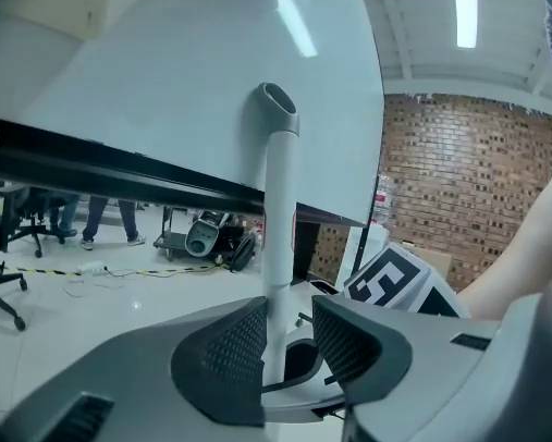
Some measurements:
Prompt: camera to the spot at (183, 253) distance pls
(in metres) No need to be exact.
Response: The spot at (183, 253) sits about 1.8 meters away.

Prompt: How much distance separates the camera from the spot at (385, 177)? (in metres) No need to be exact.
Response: I'd estimate 1.2 meters.

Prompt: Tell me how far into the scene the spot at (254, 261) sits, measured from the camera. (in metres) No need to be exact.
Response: Close to 1.9 meters.

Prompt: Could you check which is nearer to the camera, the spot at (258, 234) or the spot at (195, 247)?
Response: The spot at (195, 247) is nearer the lens.

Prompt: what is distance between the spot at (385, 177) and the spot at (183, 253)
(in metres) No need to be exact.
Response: Around 2.2 meters.

